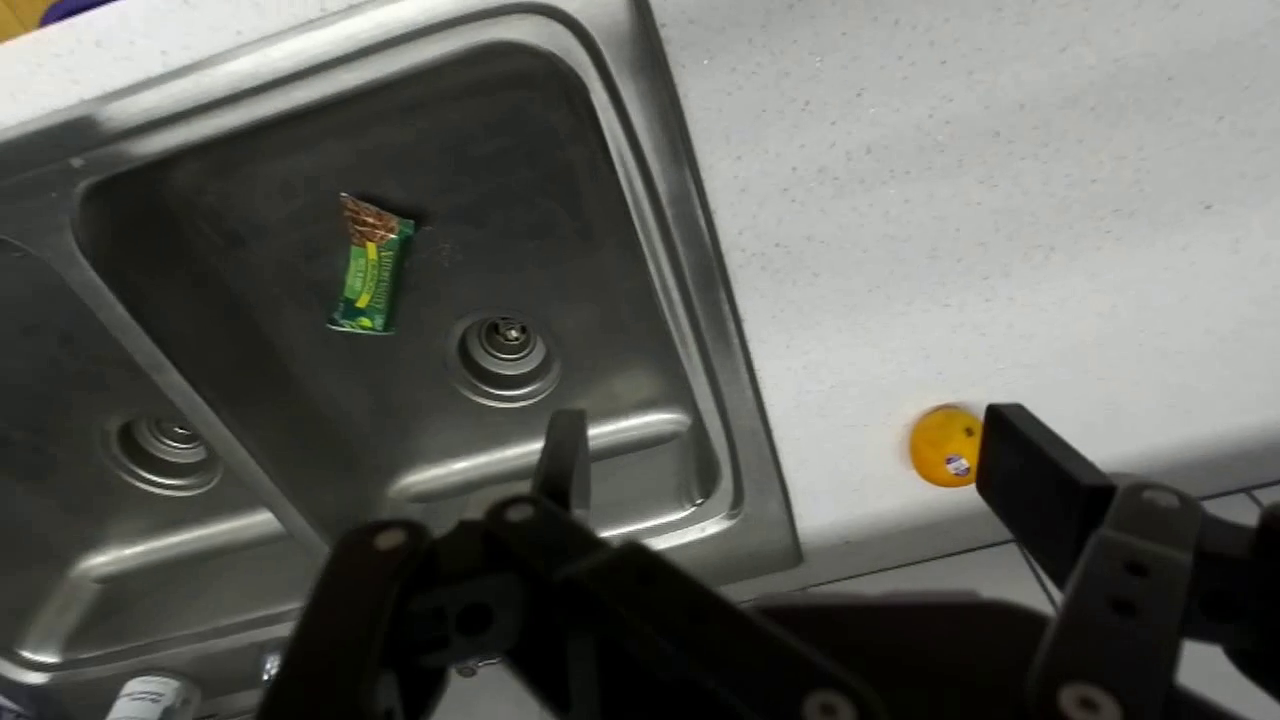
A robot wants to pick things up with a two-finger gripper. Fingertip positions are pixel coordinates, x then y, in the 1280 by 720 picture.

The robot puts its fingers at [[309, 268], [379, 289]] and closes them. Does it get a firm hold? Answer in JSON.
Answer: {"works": false, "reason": "finger_hits_object"}

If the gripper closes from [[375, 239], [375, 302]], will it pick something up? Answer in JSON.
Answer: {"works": false, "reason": "too_narrow"}

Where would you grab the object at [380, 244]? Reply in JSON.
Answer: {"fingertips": [[339, 263], [411, 278]]}

